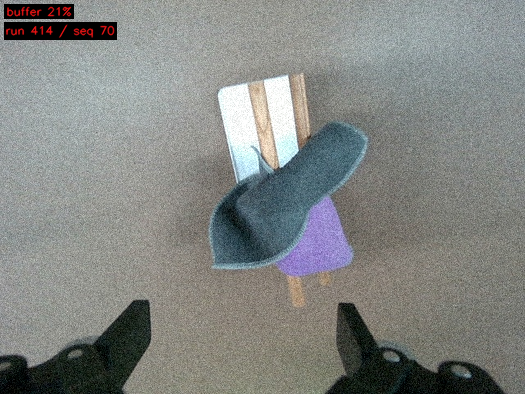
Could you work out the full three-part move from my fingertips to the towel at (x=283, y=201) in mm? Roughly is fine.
right 27 millimeters, up 49 millimeters and forward 141 millimeters
